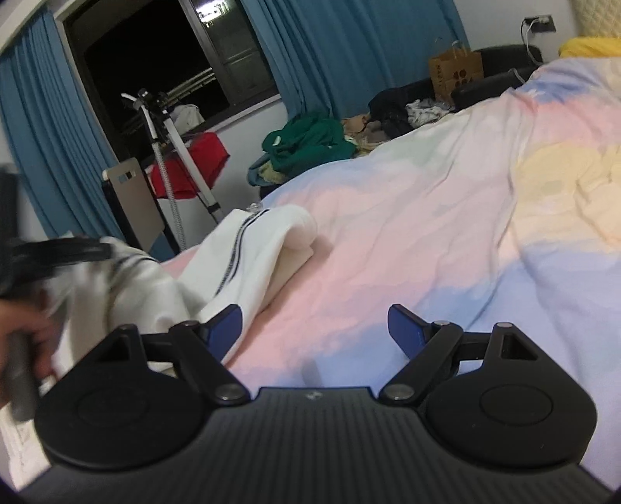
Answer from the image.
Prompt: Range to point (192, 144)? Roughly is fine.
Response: 124 centimetres

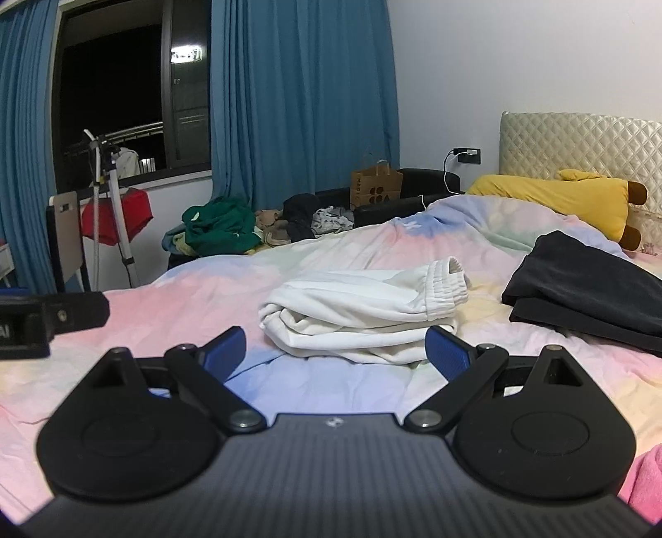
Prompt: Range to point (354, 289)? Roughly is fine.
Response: 48 centimetres

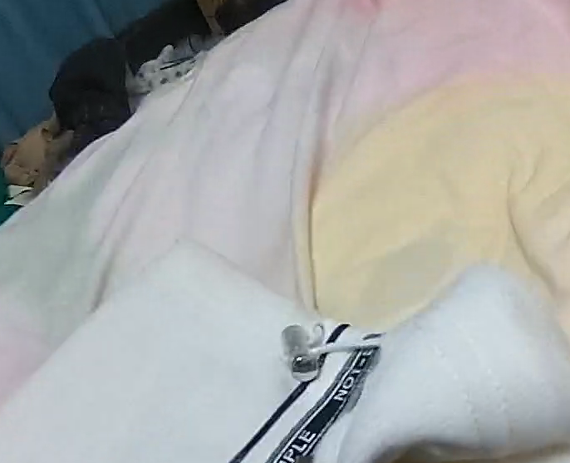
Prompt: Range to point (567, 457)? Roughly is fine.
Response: 12 centimetres

